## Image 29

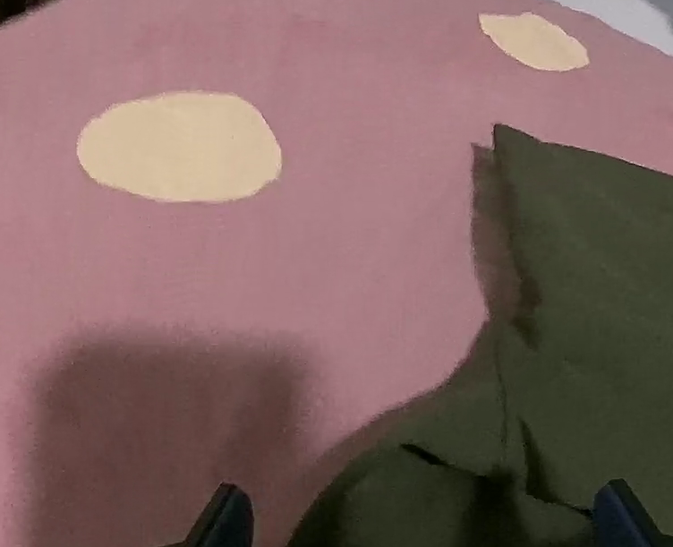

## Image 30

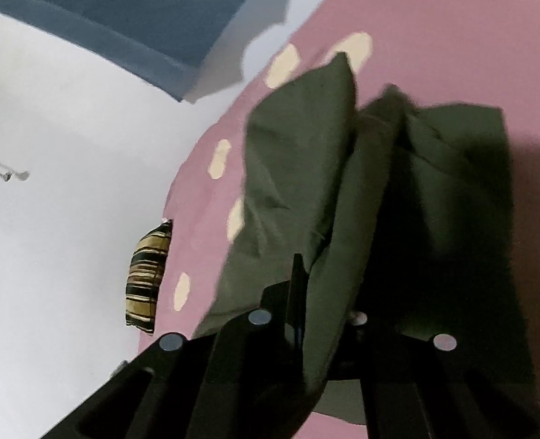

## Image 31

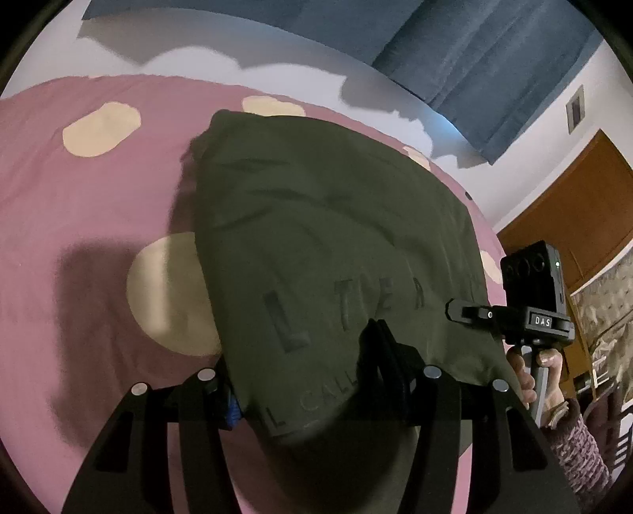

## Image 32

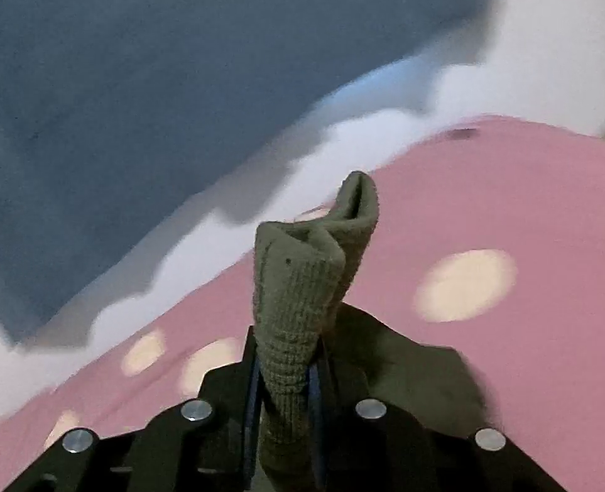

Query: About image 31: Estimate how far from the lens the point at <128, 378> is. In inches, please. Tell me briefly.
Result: Looks like 3.5 inches.
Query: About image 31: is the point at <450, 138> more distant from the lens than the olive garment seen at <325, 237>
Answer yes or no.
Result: yes
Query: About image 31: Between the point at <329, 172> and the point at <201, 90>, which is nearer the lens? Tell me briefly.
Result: Should be the point at <329, 172>.
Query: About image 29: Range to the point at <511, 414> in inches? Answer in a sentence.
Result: Its depth is about 5.9 inches.
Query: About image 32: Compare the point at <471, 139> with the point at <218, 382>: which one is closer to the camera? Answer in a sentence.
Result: That would be the point at <218, 382>.
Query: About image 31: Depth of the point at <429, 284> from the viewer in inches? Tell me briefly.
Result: Estimated at 6.2 inches.
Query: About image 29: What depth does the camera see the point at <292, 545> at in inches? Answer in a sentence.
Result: It's 5.1 inches away.
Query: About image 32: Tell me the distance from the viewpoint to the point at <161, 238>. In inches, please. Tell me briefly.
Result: Estimated at 33.7 inches.
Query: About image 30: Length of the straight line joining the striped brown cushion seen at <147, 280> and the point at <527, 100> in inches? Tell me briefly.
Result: Straight line: 38.6 inches.
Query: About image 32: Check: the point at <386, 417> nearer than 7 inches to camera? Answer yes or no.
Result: yes
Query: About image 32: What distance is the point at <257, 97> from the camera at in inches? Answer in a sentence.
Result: Its depth is about 27.9 inches.
